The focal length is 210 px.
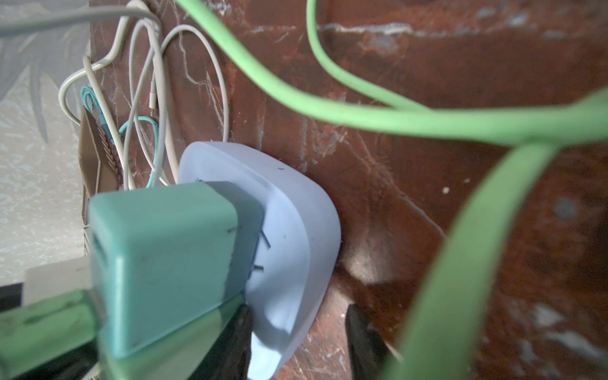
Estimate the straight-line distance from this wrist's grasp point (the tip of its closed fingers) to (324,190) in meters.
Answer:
0.05

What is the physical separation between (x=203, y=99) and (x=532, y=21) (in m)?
0.16

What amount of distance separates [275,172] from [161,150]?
0.439 feet

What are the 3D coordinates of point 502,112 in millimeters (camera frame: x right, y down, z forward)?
(61, -22, 63)

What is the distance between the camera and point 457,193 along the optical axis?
0.07m

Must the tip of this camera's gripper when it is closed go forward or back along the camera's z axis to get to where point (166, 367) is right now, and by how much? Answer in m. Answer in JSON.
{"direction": "back", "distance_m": 0.024}

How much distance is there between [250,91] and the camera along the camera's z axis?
12.4 centimetres

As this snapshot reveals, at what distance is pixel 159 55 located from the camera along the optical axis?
173mm

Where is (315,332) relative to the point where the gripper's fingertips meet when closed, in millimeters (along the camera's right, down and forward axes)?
(12, 21, 21)

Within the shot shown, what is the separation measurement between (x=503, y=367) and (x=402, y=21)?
115mm

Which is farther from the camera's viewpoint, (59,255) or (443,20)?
(59,255)

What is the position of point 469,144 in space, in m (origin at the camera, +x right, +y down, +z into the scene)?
(0.056, -0.014, 0.069)

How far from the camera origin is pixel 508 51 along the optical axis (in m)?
0.06

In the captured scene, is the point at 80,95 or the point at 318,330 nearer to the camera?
the point at 318,330

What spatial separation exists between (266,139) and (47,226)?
0.57 metres

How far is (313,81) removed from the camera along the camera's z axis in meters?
0.10

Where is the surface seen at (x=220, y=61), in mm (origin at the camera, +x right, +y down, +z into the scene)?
(-48, -77, 137)

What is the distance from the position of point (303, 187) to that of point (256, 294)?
47 mm

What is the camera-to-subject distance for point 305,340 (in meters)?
0.12

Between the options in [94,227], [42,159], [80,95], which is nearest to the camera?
[94,227]

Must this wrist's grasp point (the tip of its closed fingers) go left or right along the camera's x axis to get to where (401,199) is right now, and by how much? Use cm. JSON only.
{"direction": "right", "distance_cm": 4.2}

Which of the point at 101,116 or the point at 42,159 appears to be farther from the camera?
the point at 42,159

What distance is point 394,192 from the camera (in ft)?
0.28

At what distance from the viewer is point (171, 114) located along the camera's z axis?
0.18 metres

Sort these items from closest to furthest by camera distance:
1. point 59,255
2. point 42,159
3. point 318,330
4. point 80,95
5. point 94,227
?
point 94,227 → point 318,330 → point 80,95 → point 42,159 → point 59,255

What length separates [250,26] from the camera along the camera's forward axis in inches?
4.65

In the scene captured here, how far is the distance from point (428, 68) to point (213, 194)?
8.5 centimetres
